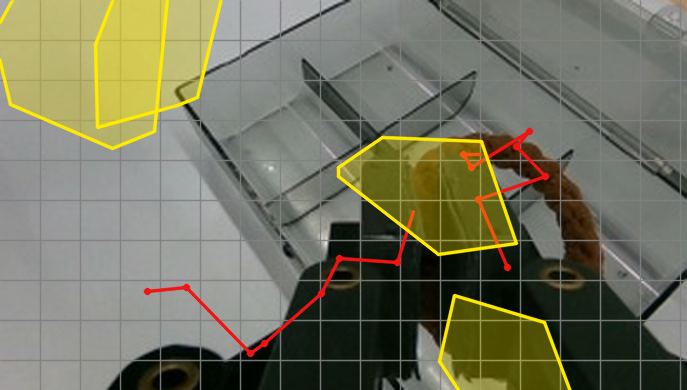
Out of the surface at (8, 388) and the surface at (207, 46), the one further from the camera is the surface at (207, 46).
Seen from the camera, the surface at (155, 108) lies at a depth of 27.5 cm.
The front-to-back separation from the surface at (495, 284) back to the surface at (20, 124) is 20.2 cm.
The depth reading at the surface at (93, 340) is 21.3 cm.
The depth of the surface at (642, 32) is 26.8 cm.
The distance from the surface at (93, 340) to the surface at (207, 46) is 16.6 cm.
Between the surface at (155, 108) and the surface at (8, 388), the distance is 13.9 cm.
